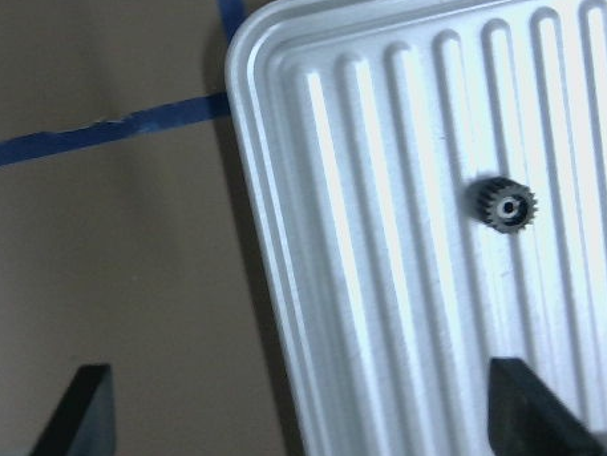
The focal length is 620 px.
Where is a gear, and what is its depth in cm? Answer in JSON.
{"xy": [506, 205], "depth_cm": 25.7}
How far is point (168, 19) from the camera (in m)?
0.246
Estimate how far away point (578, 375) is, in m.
0.275
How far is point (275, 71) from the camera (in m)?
0.248
